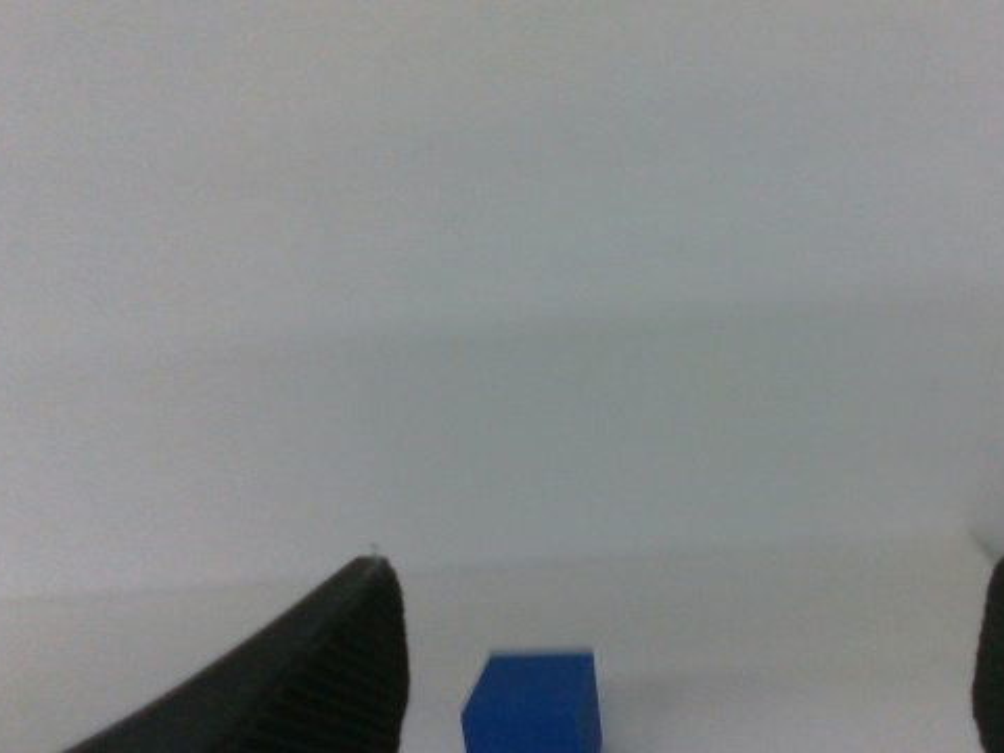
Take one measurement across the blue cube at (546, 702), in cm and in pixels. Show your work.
Real size ≈ 5.9 cm
Opposite edges: (467, 702), (597, 702)
Size in pixels = 597 - 467 = 130 px
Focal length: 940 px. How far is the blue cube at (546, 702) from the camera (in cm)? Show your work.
Depth = focal length · real size / size in pixels = 940 · 5.9 / 130 = 42.7 cm
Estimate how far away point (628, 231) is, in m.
0.602
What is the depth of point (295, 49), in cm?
57.3
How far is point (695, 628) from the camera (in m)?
0.563
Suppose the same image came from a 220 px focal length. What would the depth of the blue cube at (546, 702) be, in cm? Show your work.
Depth = focal length · real size / size in pixels = 220 · 5.9 / 130 = 10.0 cm
